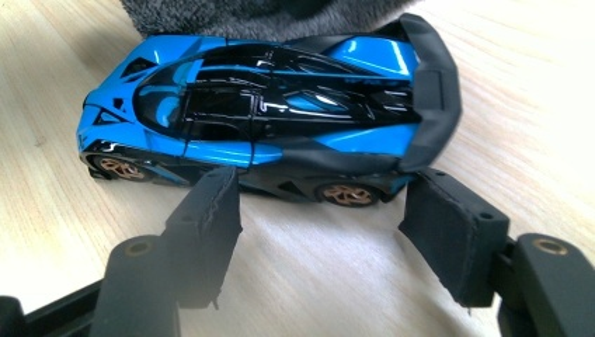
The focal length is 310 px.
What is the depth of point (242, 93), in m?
0.093
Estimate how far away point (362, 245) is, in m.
0.108
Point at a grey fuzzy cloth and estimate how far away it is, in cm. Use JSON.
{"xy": [239, 18], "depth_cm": 14.2}
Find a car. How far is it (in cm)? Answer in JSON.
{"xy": [324, 113], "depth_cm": 8.8}
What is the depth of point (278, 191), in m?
0.114
